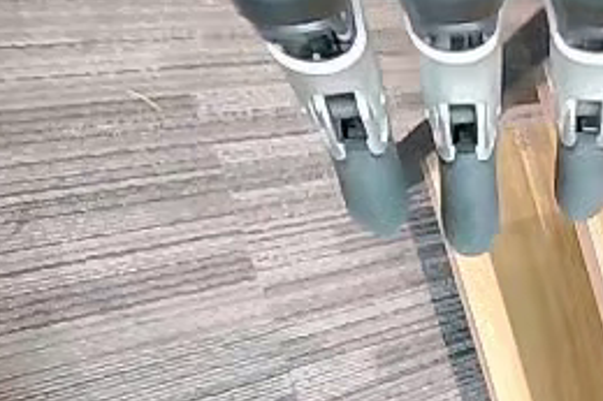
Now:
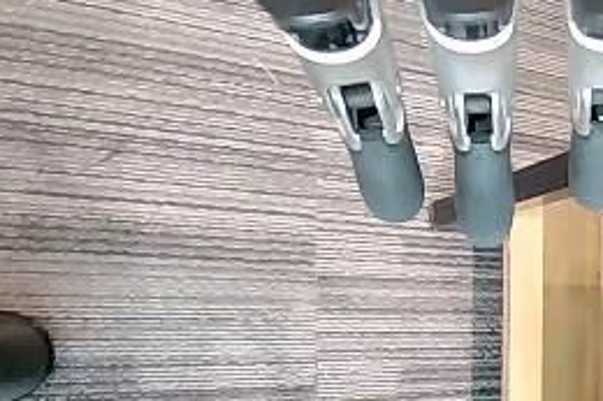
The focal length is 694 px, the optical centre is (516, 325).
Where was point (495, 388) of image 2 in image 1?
[470, 347]
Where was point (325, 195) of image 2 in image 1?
[245, 208]
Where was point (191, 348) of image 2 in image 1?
[161, 392]
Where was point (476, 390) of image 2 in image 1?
[453, 354]
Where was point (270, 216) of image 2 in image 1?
[196, 243]
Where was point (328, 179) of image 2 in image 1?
[242, 191]
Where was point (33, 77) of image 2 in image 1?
out of view
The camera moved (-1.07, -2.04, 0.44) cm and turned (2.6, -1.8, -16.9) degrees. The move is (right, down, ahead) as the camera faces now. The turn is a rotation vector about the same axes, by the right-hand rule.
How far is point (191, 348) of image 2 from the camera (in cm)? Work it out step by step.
Same point in image 1: (161, 392)
Lens distortion: small
Corrected for the turn = (161, 392) rotated by (-2.6, 1.8, 16.9) degrees = (179, 320)
Parallax in y = 320 - 348 = -28 px
Pixels from centre = 320 - 325 = -5 px
Depth = (focal length × move down - pixels from centre × move ahead) / parallax = (694 × (-2.04) - (-5) × 0.44) / (-28) = (-1415.76 - (-2.2)) / (-28) = -1413.56 / (-28) = 50.5 cm
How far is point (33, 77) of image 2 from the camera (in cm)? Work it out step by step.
Same point in image 1: out of view, so can't triangulate
Depth ≈ 45.2 cm
